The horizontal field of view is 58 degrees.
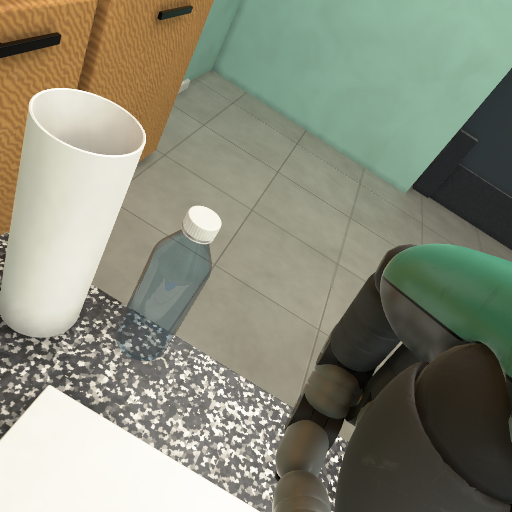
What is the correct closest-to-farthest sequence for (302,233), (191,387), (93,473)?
(93,473), (191,387), (302,233)

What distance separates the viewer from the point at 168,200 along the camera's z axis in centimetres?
200.4

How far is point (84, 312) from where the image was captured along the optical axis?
0.477 m

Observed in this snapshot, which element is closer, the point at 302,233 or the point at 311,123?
the point at 302,233

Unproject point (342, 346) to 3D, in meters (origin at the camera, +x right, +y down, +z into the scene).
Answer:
(0.035, 0.036, 0.184)

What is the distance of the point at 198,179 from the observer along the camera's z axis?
222.4 centimetres

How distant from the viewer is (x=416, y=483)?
0.287ft

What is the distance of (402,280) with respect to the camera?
0.133 meters

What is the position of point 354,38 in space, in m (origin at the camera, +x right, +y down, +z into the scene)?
(0.621, -1.372, 2.894)

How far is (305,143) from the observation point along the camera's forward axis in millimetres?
3125

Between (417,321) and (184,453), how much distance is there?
36.3cm

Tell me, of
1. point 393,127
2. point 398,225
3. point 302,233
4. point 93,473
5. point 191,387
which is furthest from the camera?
point 393,127

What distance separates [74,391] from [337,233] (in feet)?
7.100

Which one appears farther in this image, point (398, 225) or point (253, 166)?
point (398, 225)

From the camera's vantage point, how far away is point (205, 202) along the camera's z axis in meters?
2.119

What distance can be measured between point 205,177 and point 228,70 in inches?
52.67

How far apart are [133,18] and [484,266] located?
53.07 inches

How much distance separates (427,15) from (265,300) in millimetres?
2070

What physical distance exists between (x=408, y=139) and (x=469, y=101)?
16.72 inches

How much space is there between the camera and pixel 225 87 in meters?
3.161

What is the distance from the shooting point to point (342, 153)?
130.14 inches

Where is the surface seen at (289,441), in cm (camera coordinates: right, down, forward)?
(1.3, 7.4, 18.4)
